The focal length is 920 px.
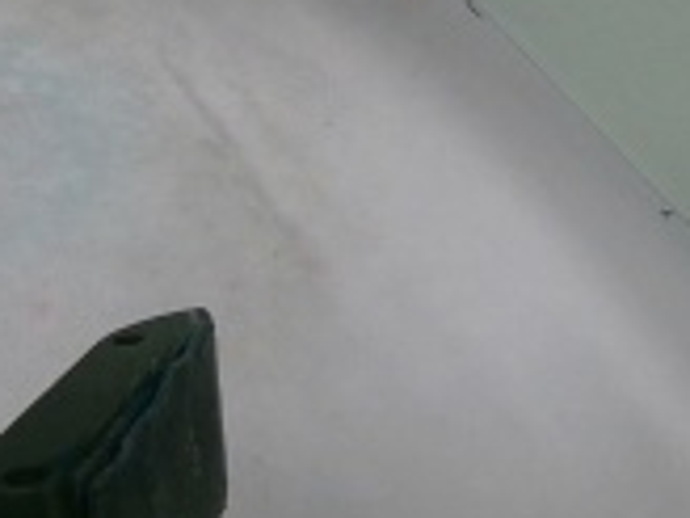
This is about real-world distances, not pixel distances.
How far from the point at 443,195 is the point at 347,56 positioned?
44mm

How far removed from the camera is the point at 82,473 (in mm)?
68

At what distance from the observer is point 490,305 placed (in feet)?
0.57

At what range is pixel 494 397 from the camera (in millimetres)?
160

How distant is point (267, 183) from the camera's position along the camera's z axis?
0.18 m

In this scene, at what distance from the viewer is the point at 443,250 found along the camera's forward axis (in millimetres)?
180

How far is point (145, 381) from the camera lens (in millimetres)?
83

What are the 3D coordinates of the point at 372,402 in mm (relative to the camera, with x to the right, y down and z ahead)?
(5, 25, 156)

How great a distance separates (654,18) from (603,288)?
0.06 metres

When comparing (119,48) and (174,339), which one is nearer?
(174,339)

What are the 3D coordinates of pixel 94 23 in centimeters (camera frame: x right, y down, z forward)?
(-5.1, -4.8, 20.2)

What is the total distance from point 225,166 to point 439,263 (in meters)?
0.05

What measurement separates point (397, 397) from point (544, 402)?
0.03 m

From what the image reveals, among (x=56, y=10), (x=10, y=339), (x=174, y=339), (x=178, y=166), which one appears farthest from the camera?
(x=56, y=10)

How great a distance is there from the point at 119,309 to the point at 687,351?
0.11 metres

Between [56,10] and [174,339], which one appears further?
[56,10]

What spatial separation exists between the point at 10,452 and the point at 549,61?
17.7 centimetres

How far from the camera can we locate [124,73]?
0.638 feet

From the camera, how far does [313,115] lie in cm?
19.8

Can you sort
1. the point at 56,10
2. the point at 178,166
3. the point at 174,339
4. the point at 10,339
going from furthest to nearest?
1. the point at 56,10
2. the point at 178,166
3. the point at 10,339
4. the point at 174,339

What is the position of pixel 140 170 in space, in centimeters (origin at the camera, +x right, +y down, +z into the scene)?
(-3.7, -1.6, 17.9)

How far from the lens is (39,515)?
0.213 feet
